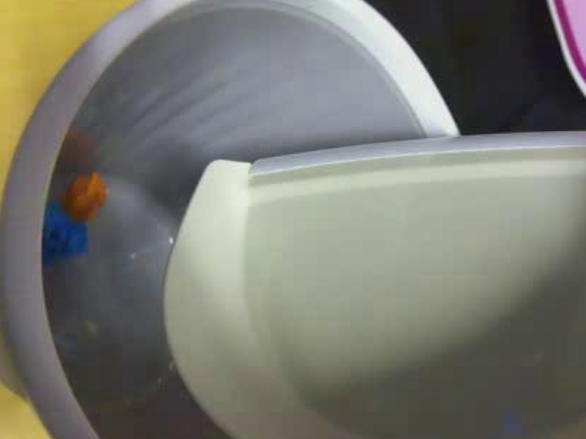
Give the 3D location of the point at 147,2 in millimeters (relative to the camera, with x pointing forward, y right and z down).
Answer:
(131, -56, -80)

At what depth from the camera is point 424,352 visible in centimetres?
15.2

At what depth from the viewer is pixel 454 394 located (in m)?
0.140

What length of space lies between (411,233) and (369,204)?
22 millimetres

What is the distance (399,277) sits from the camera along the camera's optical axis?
166 mm

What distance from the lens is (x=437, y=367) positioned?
0.148m

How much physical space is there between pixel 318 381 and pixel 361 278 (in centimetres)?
4.7

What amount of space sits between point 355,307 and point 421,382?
0.041 metres

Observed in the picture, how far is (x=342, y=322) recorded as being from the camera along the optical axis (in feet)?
0.557

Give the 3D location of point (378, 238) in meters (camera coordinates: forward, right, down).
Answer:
(0.175, 0.033, 0.008)

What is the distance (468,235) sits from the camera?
6.34 inches

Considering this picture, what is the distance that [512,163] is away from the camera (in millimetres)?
163

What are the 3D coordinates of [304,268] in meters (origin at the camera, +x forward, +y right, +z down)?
(0.184, 0.004, 0.022)

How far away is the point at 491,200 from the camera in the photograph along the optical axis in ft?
0.531

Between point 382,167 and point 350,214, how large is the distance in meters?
0.026

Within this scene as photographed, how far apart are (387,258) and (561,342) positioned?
75 mm

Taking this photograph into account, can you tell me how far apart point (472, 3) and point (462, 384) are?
314 mm

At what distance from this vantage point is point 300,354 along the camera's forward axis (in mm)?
171
